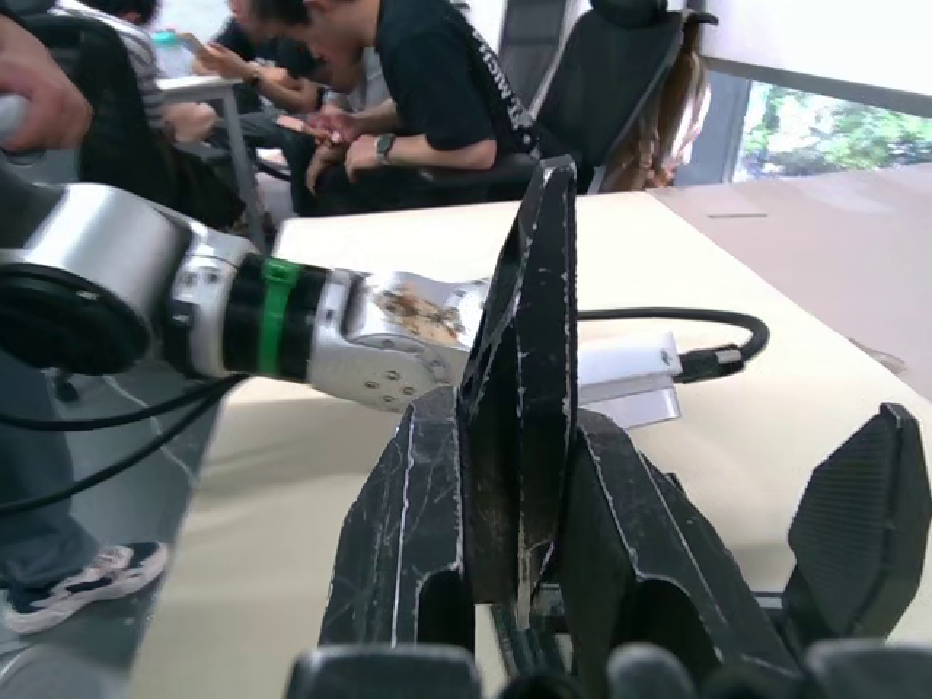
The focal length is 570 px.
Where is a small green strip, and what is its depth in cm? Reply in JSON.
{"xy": [280, 275], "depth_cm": 24.6}
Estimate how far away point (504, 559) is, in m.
0.08
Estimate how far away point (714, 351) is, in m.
0.20
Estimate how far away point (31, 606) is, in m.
0.94
